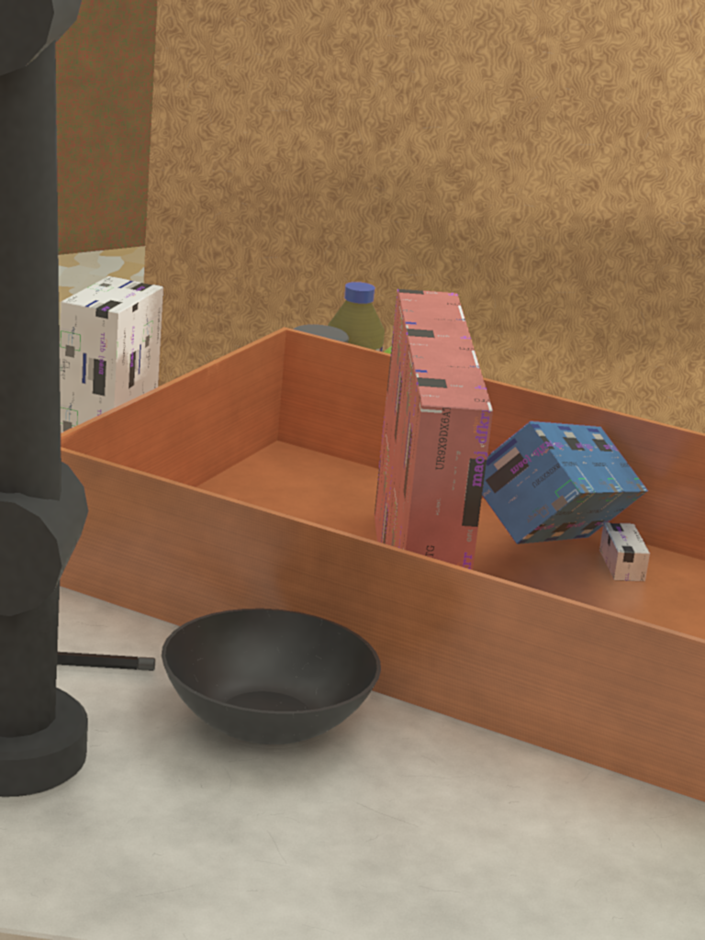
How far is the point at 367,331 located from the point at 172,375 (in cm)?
39.5

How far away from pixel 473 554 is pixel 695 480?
339 millimetres

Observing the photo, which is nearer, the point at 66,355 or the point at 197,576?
the point at 197,576

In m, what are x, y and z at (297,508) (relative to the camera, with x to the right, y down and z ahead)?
(-0.050, 0.035, 1.740)

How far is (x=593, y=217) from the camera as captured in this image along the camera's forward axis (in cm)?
210.6

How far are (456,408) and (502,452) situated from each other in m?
0.166

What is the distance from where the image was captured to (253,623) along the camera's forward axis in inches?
56.68

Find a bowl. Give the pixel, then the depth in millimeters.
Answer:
(270, 673), 1432 millimeters

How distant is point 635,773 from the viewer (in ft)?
4.436

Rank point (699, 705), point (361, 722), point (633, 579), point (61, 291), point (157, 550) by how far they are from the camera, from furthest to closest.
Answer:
point (61, 291) → point (633, 579) → point (157, 550) → point (361, 722) → point (699, 705)

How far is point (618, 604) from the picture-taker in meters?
1.611

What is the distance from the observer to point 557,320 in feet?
7.067

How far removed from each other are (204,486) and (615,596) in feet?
1.321

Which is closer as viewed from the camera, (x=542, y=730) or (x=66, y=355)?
(x=542, y=730)

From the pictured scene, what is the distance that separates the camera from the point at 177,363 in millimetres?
2223

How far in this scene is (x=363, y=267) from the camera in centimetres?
215.5

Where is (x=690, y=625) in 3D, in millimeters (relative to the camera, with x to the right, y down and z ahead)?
(284, 131, 1586)

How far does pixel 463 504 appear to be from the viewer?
1421 mm
